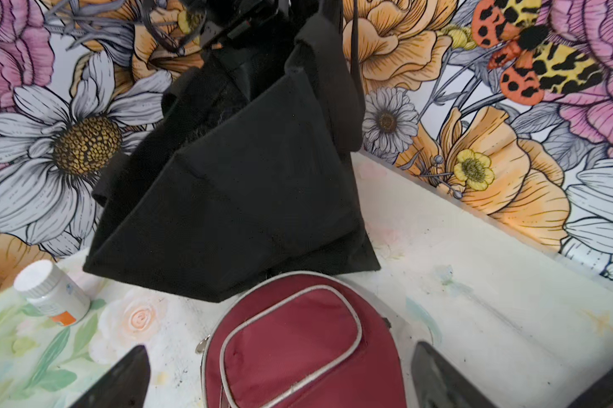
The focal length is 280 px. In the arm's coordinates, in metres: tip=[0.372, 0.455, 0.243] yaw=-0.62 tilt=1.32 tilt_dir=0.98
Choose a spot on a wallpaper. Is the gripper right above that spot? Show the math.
Wallpaper: pixel (491, 64)
Where the gripper would land: below the image
Offset right in the image ≈ 0.276 m
Offset up in the image ≈ 0.350 m
Image right, in the arm's axes = (cos(yaw), sin(yaw)) = (cos(-0.62), sin(-0.62)) = (0.814, -0.581)
Image up, in the arm's axes = (-sin(yaw), cos(yaw)) = (0.581, 0.814)
Move = offset right × image right + offset up × image up = 0.276 × (0.814, -0.581) + 0.350 × (0.581, 0.814) = (0.428, 0.125) m
Target = tip + move = (0.372, 0.455) + (0.428, 0.125) = (0.800, 0.580) m
Distance to move = √(0.428² + 0.125²) = 0.446 m
Lined up (within 0.02 m)? 0.446 ≥ 0.02, so no
